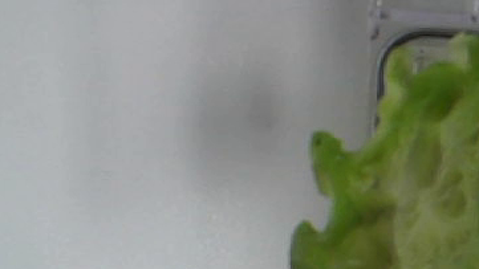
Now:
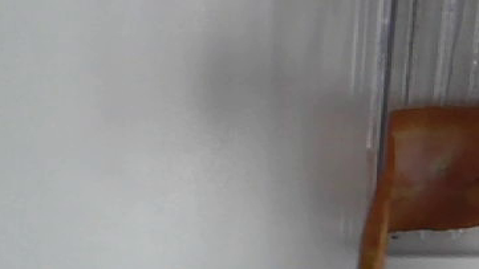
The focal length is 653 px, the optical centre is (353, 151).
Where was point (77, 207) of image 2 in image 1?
out of view
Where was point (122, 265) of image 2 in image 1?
out of view
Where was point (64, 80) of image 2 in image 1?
out of view
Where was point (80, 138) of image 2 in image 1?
out of view
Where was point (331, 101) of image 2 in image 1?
out of view
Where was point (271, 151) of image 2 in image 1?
out of view
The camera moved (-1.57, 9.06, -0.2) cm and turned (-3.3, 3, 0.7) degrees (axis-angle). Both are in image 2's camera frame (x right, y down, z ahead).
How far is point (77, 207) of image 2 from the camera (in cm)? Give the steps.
Same point in image 1: out of view, so can't triangulate
Depth ~ 21.1 cm
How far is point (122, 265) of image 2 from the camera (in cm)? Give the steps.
Same point in image 1: out of view, so can't triangulate
Depth ~ 21.9 cm
